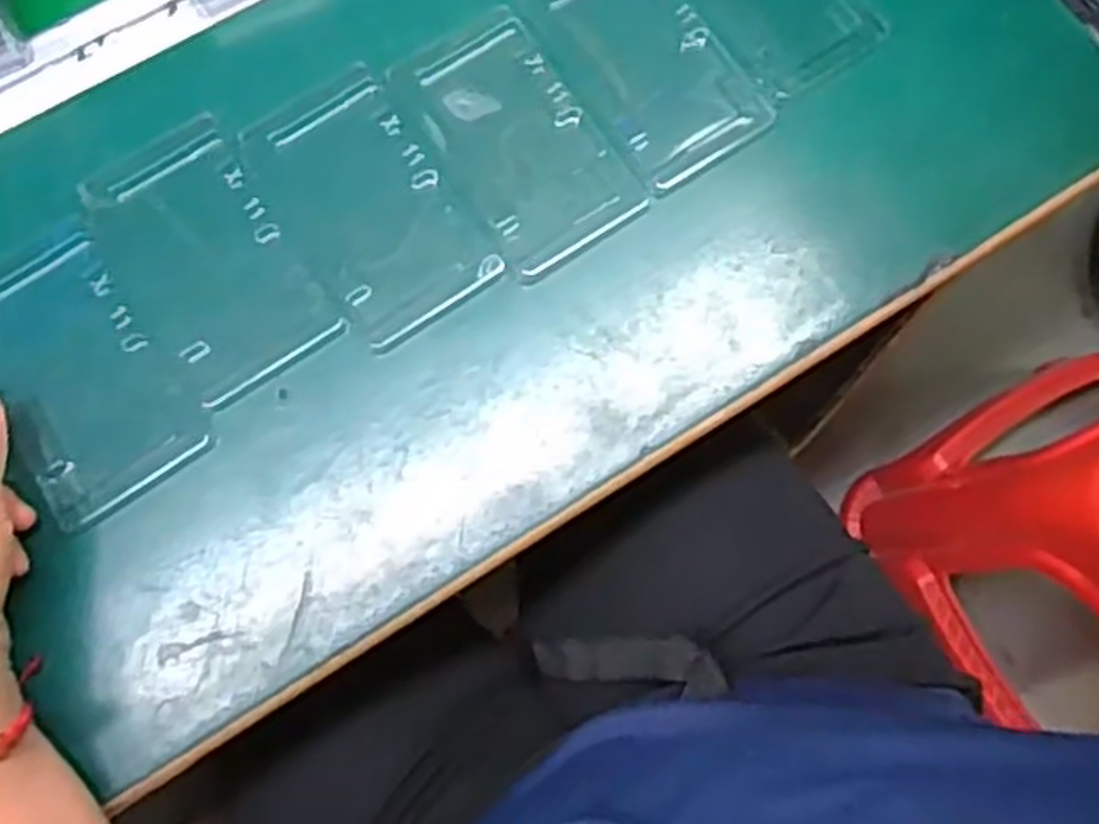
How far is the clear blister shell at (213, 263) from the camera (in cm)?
47.8
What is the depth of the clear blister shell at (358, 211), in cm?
48.6
